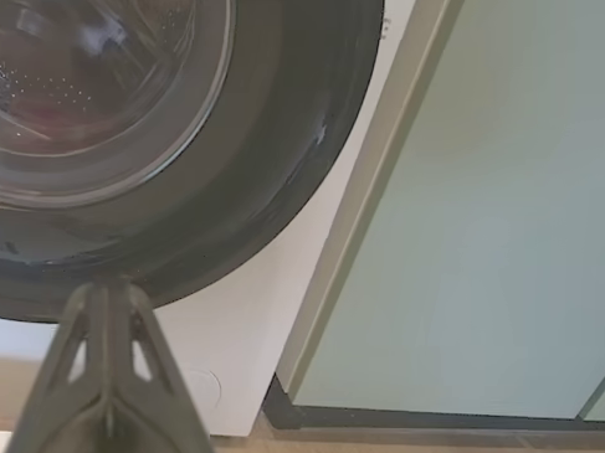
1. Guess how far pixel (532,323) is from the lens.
The camera is 80.8 cm from pixel (532,323).
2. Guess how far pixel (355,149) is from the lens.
The camera is 59.1 cm from pixel (355,149).
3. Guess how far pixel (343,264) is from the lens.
The camera is 67.0 cm from pixel (343,264).
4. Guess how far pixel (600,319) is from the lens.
The camera is 84.3 cm from pixel (600,319).
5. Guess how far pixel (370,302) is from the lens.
The camera is 70.7 cm from pixel (370,302).
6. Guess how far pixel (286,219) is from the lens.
The camera is 51.0 cm from pixel (286,219).
